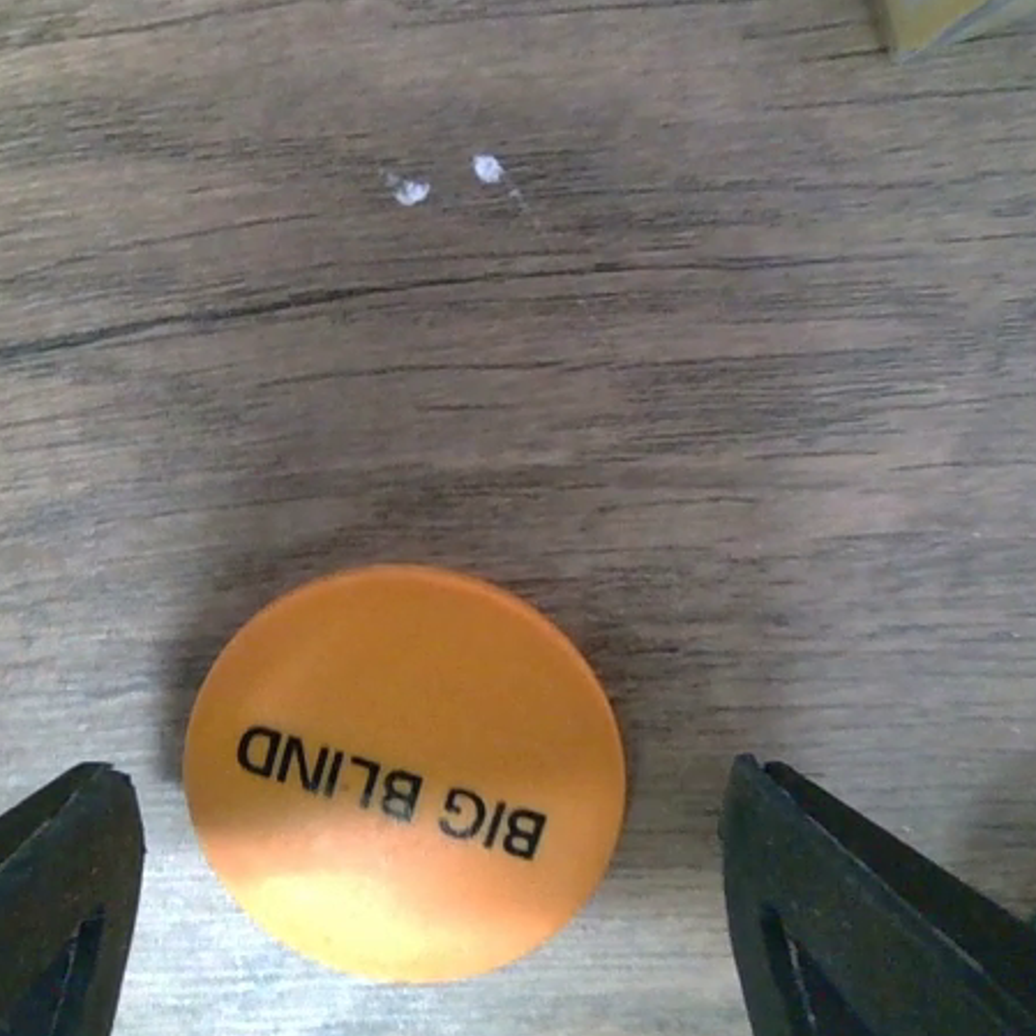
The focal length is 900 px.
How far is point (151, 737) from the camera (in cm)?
10.4
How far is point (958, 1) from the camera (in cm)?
7.3
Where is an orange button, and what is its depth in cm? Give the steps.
Position in the image: (407, 760)
Edges: (253, 622), (559, 929)
Size in pixels = √((559 − 253)² + (929 − 622)²) = 433 px
Actual size ≈ 4.8 cm
Distance from the camera = focal length × actual size ÷ size in pixels = 900 × 4.8 ÷ 433 = 10.0 cm
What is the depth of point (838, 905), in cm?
7.0
